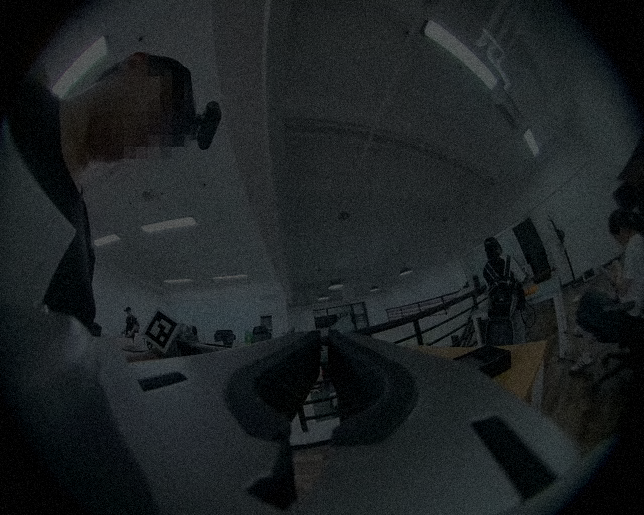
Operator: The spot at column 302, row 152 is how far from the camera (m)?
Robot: 2.10 meters
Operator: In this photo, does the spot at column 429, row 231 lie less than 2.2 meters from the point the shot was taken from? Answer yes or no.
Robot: No
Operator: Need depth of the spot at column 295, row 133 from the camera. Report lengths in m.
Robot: 1.72 meters
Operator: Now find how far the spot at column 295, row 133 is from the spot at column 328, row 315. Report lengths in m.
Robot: 7.50 meters
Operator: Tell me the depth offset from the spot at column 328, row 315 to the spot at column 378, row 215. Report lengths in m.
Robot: -3.58 meters
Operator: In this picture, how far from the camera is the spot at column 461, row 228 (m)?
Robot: 4.36 meters
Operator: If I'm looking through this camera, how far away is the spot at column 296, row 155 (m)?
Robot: 2.13 meters
